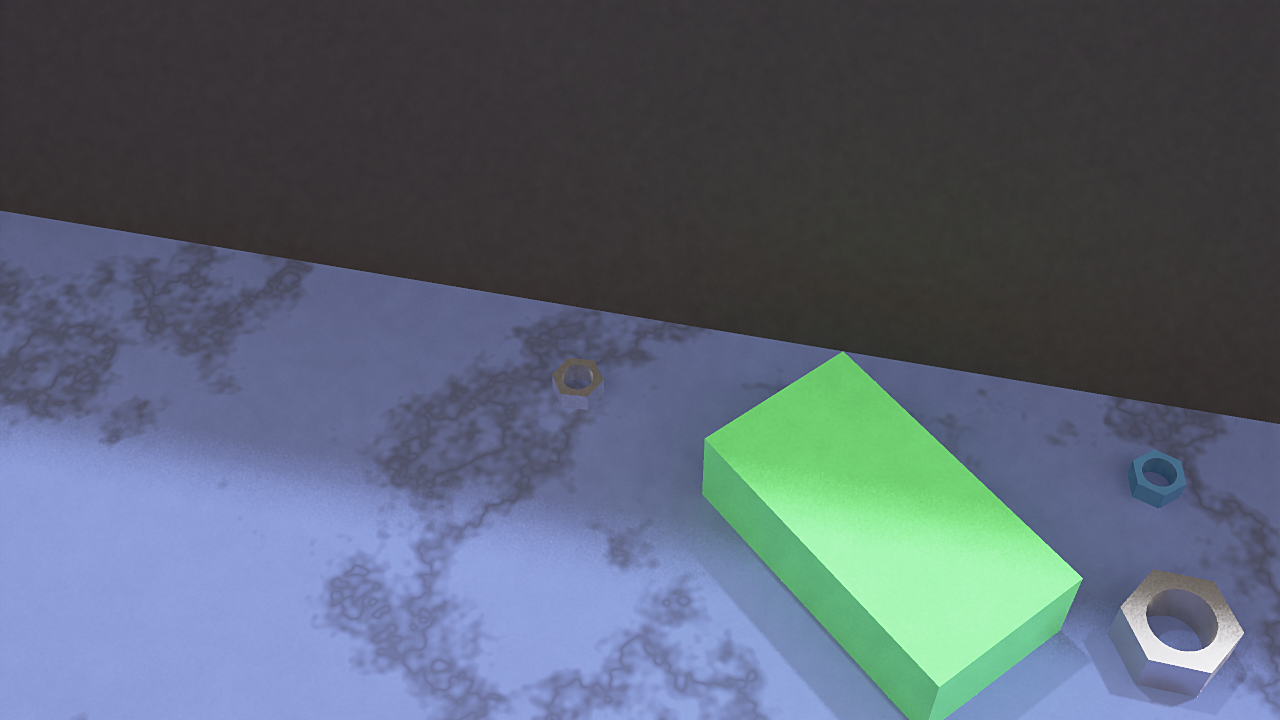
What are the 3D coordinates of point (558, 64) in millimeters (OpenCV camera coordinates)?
(-15, -55, 289)

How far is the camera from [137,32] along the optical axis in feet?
1.007

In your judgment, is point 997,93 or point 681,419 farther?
point 681,419

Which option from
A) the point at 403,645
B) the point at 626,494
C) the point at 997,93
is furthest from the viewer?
the point at 626,494

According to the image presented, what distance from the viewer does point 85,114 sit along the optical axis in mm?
330

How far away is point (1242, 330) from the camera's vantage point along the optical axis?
305mm

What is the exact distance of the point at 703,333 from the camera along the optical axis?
340 millimetres

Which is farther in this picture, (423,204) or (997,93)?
(423,204)

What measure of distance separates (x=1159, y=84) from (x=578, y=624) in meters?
0.143

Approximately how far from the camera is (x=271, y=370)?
33.4 centimetres

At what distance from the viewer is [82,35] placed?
0.311 metres

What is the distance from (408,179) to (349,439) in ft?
0.182

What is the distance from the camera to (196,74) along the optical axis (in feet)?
1.026

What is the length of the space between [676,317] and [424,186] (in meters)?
0.061

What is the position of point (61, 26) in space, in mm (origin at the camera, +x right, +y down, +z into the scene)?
(-115, -67, 310)

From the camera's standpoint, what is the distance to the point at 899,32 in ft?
0.873

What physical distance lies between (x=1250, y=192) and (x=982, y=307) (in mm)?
59

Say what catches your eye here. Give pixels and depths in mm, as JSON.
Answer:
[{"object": "block", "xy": [887, 538], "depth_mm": 285}]
